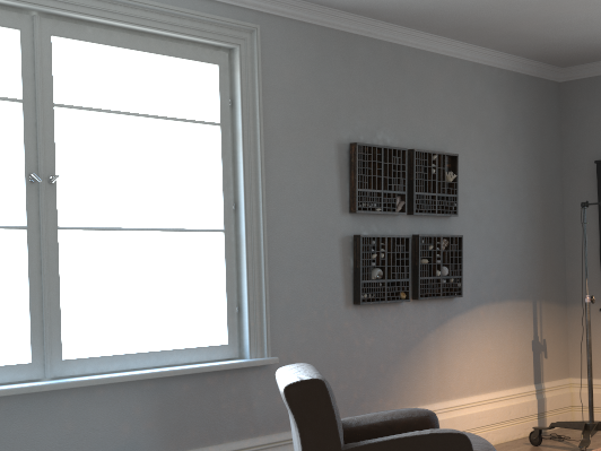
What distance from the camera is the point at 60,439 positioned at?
4520 mm

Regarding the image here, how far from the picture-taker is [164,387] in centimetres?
493

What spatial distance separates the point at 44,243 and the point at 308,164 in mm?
1717

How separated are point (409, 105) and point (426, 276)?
1.09 meters

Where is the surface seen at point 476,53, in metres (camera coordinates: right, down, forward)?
(1.21, -1.18, 6.89)

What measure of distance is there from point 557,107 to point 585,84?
0.28 m

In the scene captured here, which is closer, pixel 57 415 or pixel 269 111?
pixel 57 415

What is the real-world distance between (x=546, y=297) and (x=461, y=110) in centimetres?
165

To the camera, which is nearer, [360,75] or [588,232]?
[360,75]

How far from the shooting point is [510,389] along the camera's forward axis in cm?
700

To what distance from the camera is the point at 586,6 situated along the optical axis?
5861 millimetres

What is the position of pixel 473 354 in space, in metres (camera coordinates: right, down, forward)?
(1.18, 0.88, 6.74)

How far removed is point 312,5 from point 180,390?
2.28 metres

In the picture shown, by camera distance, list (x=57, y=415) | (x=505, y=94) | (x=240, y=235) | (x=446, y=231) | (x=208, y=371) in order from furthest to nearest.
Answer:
(x=505, y=94), (x=446, y=231), (x=240, y=235), (x=208, y=371), (x=57, y=415)

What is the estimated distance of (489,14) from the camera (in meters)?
6.01

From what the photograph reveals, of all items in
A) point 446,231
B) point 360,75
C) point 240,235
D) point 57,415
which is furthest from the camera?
point 446,231

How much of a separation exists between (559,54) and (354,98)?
196cm

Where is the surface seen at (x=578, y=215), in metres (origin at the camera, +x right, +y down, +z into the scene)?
(2.14, -0.08, 7.57)

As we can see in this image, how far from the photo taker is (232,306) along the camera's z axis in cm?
531

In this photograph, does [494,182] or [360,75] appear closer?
[360,75]

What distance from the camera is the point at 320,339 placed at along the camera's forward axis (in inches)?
225

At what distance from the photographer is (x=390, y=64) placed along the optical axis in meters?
6.29

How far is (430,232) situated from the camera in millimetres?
6479
